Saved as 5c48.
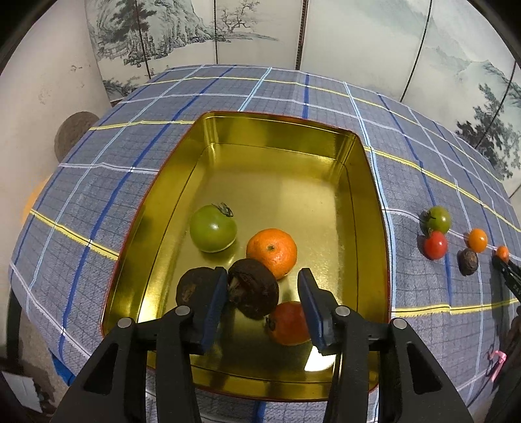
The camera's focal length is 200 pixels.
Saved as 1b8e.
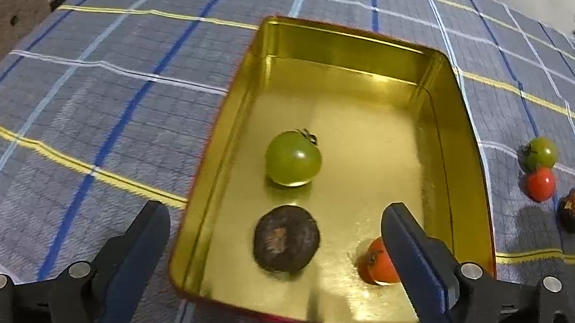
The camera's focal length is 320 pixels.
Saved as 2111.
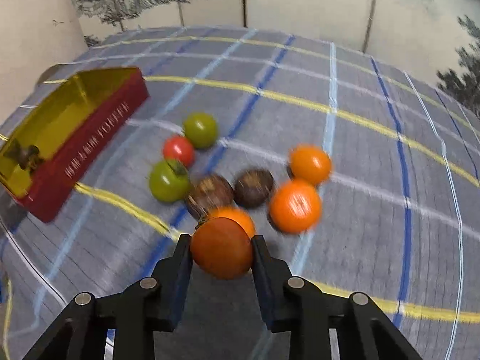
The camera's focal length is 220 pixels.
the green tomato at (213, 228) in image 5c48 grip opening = 3.6 cm
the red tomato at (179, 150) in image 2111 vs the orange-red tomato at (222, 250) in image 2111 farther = the red tomato
